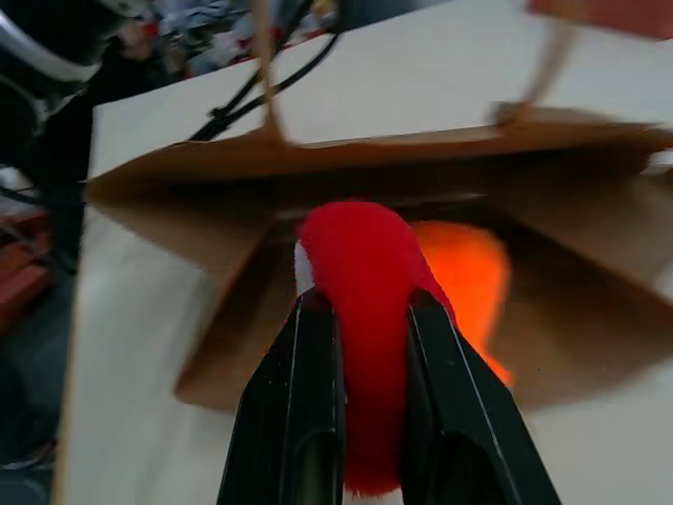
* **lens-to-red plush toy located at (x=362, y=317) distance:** 7 centimeters
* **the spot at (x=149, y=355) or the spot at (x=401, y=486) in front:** The spot at (x=401, y=486)
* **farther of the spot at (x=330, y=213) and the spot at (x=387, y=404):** The spot at (x=330, y=213)
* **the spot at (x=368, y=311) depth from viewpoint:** 7 centimeters
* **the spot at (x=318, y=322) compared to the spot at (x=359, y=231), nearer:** The spot at (x=318, y=322)
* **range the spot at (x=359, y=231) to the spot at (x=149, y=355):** 18 centimeters
